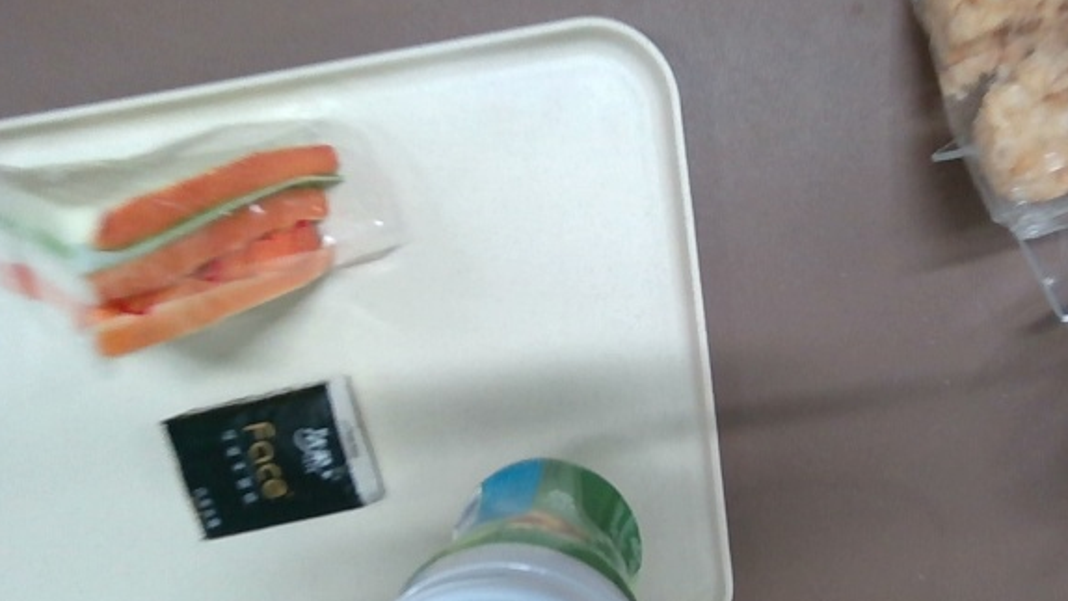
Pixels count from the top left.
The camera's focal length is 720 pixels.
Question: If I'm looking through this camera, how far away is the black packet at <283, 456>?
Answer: Roughly 0.285 meters.

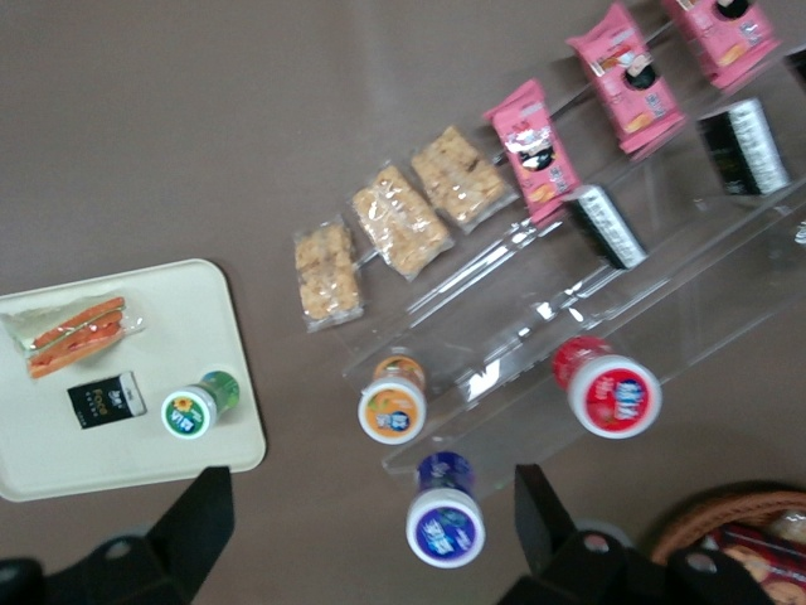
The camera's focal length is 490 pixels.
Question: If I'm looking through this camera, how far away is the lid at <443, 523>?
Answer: Roughly 0.345 meters.

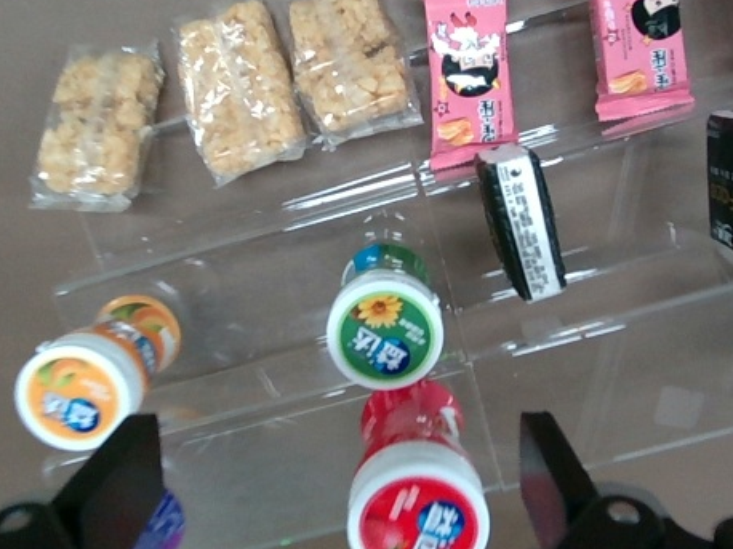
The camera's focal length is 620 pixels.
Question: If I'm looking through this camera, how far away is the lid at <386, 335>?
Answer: Roughly 0.285 meters.

